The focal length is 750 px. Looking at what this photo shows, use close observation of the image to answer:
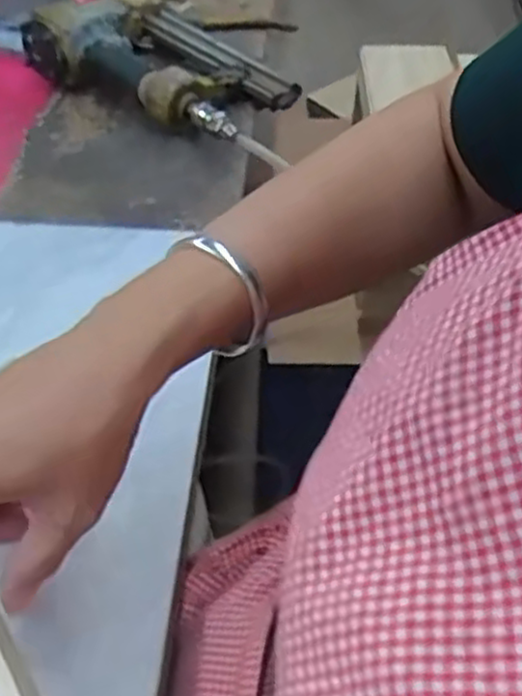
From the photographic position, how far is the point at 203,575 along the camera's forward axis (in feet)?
1.562

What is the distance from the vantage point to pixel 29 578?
32.9 centimetres

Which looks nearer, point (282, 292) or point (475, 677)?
point (475, 677)

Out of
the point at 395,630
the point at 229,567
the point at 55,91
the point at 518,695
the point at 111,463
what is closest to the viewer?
the point at 518,695

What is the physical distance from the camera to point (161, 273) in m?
0.343

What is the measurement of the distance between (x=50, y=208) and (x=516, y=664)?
56.6 cm

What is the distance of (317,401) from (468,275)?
2.475ft

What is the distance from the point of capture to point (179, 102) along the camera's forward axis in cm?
66.4

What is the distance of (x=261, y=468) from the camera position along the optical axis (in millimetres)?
1025

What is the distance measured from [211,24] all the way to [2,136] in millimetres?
269

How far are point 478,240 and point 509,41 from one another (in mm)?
129

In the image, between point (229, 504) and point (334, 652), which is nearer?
point (334, 652)

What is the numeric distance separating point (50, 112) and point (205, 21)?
0.723 feet

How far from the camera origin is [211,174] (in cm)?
65.2

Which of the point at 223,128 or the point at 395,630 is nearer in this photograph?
the point at 395,630

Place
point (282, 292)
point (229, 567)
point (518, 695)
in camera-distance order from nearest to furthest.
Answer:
point (518, 695)
point (282, 292)
point (229, 567)

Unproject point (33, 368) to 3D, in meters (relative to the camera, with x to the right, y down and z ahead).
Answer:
(-0.099, 0.009, 0.325)

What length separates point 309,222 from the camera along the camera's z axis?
0.355 metres

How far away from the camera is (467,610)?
0.171 m

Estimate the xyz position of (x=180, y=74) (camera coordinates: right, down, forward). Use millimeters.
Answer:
(-72, -245, 676)

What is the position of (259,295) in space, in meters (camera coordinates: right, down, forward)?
(-0.001, -0.024, 0.344)

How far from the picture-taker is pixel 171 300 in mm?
327
